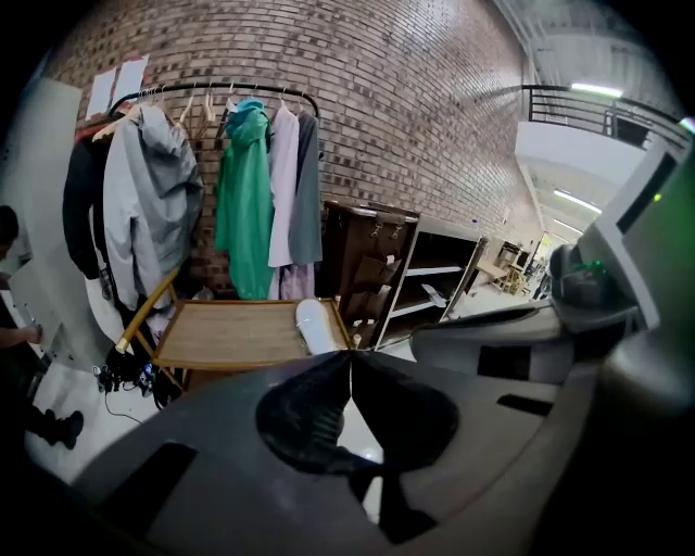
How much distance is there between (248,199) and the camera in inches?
17.76

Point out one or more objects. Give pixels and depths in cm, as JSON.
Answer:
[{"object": "slipper", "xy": [315, 326], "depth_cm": 53.8}]

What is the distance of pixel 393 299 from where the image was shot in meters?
0.87

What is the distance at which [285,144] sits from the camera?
418mm

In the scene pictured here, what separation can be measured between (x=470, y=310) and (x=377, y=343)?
6.382 feet

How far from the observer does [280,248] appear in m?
0.54

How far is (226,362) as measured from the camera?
378 mm

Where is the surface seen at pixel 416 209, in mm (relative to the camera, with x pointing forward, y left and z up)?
(1303, -589, 571)

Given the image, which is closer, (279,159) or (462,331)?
(462,331)

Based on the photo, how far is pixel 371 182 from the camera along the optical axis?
1.03 metres

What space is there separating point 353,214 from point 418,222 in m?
0.31

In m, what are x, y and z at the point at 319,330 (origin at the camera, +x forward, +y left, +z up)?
(0.523, 0.094, -0.185)

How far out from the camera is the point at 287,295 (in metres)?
0.76

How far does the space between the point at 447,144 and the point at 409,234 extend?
1.19m

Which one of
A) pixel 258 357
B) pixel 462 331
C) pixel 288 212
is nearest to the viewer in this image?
pixel 462 331

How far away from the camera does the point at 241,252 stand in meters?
0.51

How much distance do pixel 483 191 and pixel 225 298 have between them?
2.90m
